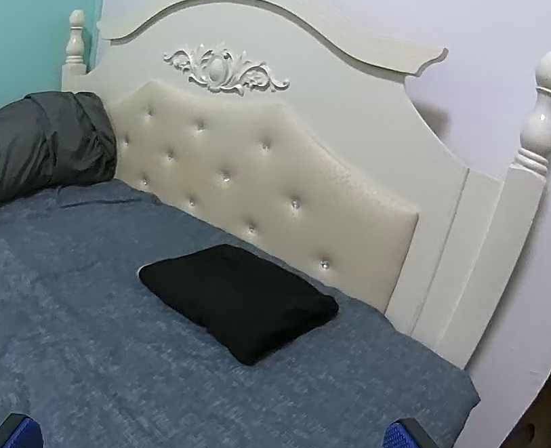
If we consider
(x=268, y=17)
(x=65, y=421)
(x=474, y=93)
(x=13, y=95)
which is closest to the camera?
(x=65, y=421)

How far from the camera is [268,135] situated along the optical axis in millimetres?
896

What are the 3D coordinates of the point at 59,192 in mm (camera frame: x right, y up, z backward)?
(-621, 109, -1105)

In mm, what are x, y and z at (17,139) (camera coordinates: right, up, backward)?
(-709, 266, -1001)

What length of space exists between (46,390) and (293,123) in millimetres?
678

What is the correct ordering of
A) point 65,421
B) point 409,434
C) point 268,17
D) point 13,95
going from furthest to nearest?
point 13,95, point 268,17, point 65,421, point 409,434

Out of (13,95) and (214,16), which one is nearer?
(214,16)

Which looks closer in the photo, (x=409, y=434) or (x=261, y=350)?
(x=409, y=434)

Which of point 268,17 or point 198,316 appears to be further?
point 268,17

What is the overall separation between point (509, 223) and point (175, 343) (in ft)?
1.969

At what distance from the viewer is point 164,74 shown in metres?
1.054

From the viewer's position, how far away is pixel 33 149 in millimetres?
1026

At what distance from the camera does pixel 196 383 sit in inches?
22.11

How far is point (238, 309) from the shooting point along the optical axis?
26.41 inches

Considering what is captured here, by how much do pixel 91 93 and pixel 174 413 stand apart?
1.123 metres

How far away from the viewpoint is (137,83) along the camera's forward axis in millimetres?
1119

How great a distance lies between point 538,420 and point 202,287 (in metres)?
1.454

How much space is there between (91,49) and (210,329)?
123.5 cm

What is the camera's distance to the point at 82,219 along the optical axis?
987 millimetres

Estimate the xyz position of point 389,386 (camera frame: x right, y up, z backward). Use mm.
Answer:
(184, -245, -600)

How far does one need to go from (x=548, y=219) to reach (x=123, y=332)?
80.3 centimetres

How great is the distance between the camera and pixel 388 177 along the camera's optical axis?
2.542 feet

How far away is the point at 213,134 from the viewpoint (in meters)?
0.982
